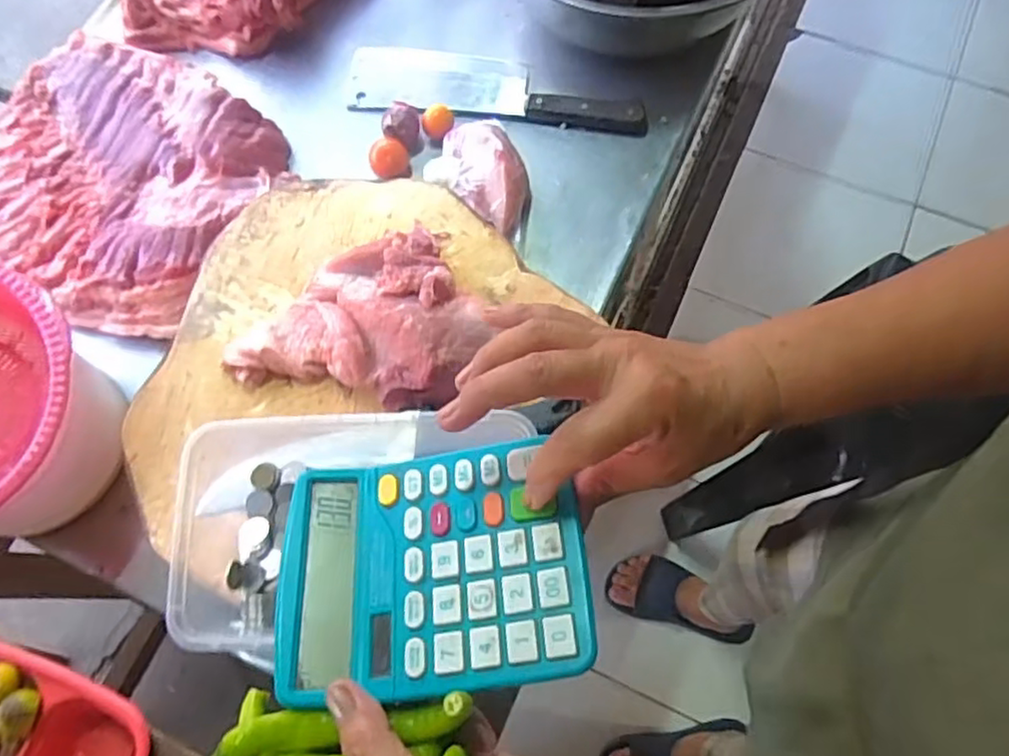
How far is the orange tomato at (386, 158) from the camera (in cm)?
77.1
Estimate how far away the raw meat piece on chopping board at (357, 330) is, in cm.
57.4
